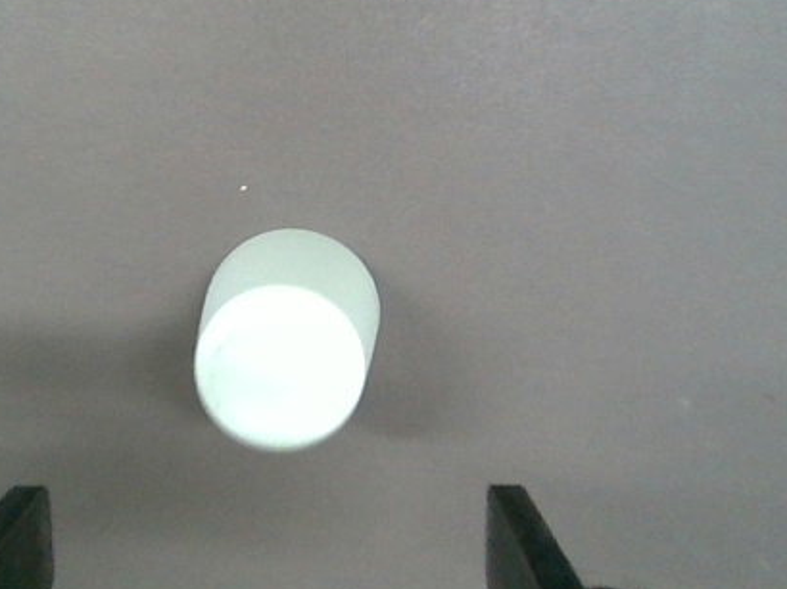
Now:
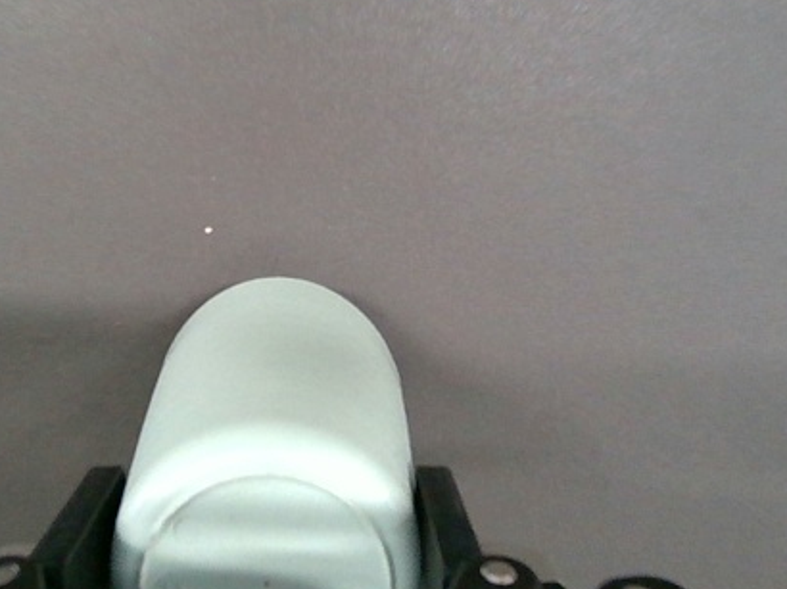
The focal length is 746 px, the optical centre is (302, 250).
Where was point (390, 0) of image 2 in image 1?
[360, 29]
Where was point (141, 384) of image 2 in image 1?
[196, 296]
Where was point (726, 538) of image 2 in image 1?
[611, 401]
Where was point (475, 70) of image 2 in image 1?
[420, 74]
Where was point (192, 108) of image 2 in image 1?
[228, 106]
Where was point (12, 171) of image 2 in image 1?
[107, 152]
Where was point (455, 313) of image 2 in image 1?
[412, 243]
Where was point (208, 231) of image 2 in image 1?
[240, 189]
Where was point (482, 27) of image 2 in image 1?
[424, 45]
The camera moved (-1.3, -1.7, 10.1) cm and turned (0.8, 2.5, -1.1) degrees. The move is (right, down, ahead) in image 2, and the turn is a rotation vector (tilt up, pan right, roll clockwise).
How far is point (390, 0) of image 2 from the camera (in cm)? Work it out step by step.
In image 1: (360, 29)
Lens distortion: small
Without the rotation = (360, 29) rotated by (-0.8, -2.5, 1.1) degrees = (331, 42)
Parallax in x = 331 - 390 = -59 px
Pixels from centre = 331 - 302 = 29 px
Depth = (focal length * move right - pixels from centre * move ahead) / parallax = (746 * (-1.3) - 29 * 10.1) / (-59) = (-969.8 - 292.9) / (-59) = -1262.7 / (-59) = 21.4 cm
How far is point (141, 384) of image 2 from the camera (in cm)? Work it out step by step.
In image 1: (196, 296)
Lens distortion: small
Without the rotation = (196, 296) rotated by (-0.8, -2.5, 1.1) degrees = (161, 304)
Parallax in y = 304 - 384 = -80 px
Pixels from centre = 304 - 250 = 54 px
Depth = (focal length * move down - pixels from centre * move ahead) / parallax = (746 * (-1.7) - 54 * 10.1) / (-80) = (-1268.2 - 545.4) / (-80) = -1813.6 / (-80) = 22.7 cm
